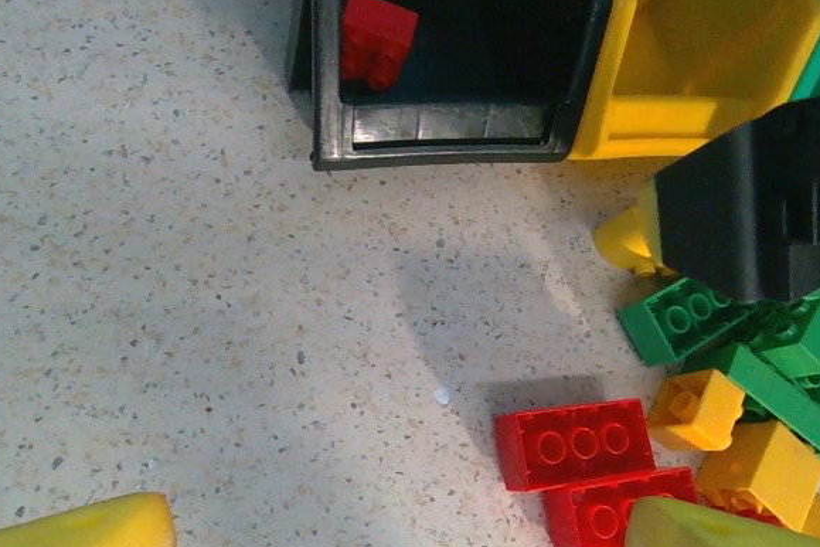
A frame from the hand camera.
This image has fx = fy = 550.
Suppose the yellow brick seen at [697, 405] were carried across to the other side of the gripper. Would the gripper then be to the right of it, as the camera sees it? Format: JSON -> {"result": "yes"}
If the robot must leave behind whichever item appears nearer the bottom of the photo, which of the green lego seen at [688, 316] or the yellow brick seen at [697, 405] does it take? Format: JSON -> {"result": "the green lego"}
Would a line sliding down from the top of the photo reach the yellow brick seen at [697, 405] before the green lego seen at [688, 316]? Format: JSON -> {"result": "no"}
